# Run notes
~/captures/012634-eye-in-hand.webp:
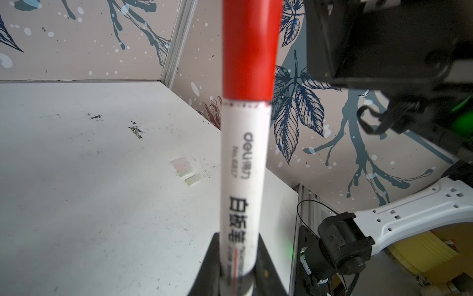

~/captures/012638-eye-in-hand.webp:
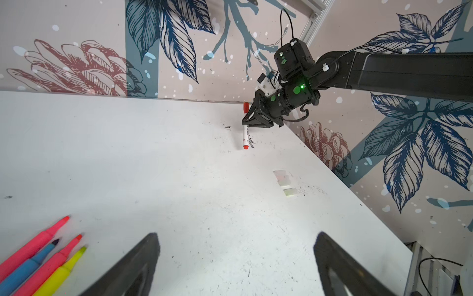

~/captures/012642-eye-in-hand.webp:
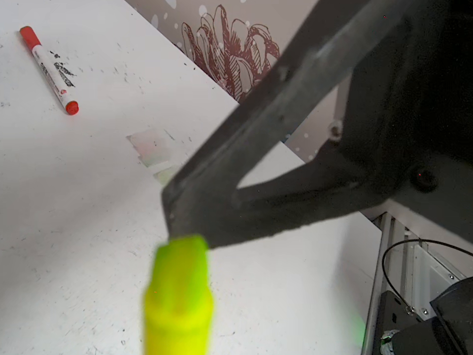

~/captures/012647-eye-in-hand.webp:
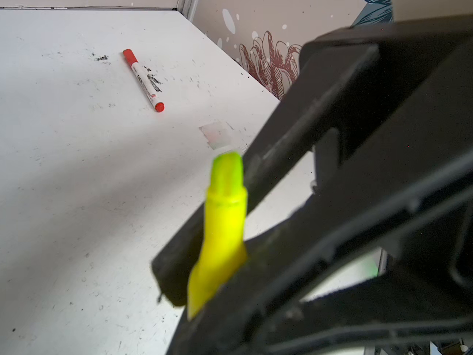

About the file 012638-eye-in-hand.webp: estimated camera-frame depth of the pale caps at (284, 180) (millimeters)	486
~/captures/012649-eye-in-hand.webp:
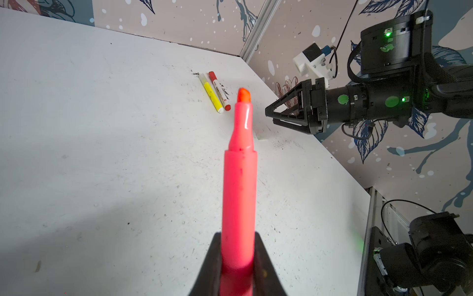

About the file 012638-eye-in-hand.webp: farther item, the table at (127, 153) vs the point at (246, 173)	point at (246, 173)
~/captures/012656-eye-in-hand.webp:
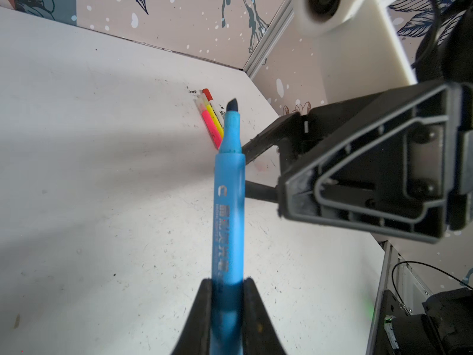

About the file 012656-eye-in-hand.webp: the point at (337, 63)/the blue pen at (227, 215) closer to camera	blue pen at (227, 215)
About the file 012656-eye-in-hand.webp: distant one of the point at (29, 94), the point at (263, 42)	point at (263, 42)
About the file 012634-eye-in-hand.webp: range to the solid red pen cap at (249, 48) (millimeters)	41
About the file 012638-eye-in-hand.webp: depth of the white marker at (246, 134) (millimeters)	519
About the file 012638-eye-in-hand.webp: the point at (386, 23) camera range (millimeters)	520
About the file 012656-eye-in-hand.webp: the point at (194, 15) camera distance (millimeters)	519
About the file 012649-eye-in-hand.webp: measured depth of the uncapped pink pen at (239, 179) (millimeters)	64
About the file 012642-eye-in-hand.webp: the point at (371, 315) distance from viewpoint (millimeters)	461
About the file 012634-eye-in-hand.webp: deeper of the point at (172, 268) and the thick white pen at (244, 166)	point at (172, 268)
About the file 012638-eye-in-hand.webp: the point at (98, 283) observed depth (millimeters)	63
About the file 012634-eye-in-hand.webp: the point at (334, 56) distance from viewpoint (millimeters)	111
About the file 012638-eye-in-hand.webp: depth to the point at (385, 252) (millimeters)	439
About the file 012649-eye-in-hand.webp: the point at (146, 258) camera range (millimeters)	179
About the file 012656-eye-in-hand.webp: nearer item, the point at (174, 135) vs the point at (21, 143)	point at (21, 143)
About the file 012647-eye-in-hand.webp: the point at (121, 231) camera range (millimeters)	259
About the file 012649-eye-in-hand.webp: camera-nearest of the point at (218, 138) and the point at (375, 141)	point at (218, 138)
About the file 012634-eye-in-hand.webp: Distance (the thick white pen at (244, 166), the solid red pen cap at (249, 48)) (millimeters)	30
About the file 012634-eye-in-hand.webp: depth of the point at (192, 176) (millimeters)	421
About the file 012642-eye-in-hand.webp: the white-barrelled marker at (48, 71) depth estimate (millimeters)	378
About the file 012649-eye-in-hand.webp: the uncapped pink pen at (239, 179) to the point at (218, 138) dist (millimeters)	292
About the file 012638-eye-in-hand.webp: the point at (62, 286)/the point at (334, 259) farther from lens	point at (62, 286)
